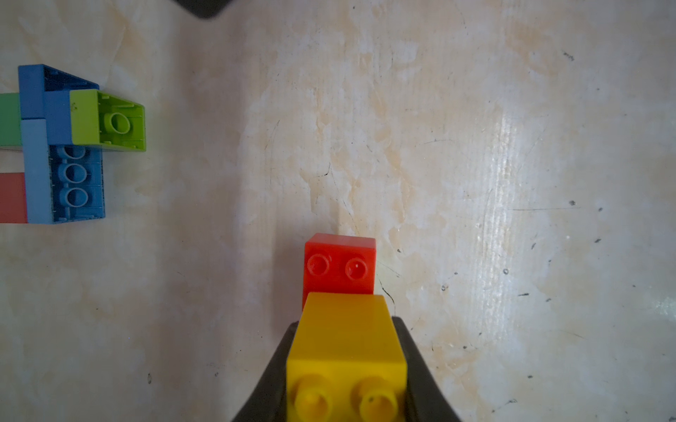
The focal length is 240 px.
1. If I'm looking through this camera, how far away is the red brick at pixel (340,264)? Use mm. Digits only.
101
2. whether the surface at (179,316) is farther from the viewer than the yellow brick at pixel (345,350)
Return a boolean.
true
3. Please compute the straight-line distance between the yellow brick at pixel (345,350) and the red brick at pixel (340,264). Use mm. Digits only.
37
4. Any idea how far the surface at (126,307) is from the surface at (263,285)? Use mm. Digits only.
117
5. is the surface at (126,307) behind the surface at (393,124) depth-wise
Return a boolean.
true
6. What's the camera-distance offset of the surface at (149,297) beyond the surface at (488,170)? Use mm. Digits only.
35
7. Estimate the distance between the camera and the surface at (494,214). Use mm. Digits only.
150
